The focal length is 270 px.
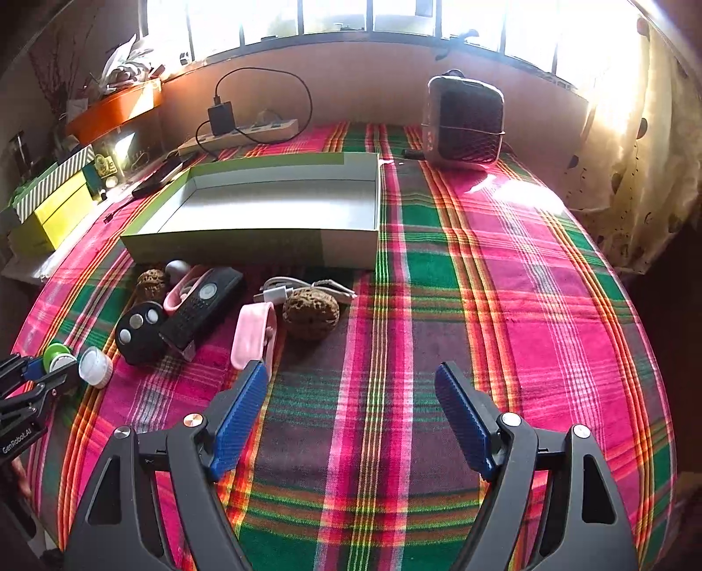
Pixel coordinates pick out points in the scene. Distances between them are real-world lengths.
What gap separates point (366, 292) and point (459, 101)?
0.275 m

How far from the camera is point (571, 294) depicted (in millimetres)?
176

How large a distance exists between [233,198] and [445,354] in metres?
0.268

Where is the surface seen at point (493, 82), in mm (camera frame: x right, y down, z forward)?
(299, -438, 368)

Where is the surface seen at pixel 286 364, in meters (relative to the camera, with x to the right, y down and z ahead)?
(-0.036, 0.040, 0.147)

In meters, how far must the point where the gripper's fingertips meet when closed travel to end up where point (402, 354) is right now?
0.037

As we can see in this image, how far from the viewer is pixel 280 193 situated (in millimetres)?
273

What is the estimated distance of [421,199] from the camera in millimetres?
262

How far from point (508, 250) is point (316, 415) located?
206 millimetres

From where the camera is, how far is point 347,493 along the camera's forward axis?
10.1 centimetres

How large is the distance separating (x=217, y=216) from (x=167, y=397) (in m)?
0.191

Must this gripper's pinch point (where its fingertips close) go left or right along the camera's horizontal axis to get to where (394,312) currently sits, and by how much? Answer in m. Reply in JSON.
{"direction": "right", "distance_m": 0.028}

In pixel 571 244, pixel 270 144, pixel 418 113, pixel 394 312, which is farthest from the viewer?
pixel 418 113

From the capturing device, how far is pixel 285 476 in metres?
0.106

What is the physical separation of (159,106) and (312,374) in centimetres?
72.5

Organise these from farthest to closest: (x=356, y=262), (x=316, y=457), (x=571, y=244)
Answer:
(x=571, y=244) → (x=356, y=262) → (x=316, y=457)

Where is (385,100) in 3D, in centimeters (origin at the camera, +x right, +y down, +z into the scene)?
(7.6, -40.2, 45.3)

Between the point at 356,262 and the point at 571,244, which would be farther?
the point at 571,244

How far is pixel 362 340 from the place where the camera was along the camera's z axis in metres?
0.157

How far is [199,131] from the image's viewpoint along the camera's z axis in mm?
508

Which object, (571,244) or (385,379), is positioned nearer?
(385,379)

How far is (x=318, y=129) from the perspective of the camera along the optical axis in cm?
46.8

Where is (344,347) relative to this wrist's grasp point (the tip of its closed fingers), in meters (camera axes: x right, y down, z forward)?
(-0.004, -0.006, 0.025)

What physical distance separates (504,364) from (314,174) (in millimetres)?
265

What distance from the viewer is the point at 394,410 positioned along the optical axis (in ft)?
0.422

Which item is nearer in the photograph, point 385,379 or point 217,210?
point 385,379

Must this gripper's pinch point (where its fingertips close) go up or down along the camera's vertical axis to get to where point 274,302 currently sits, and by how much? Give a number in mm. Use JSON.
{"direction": "up", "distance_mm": 32}
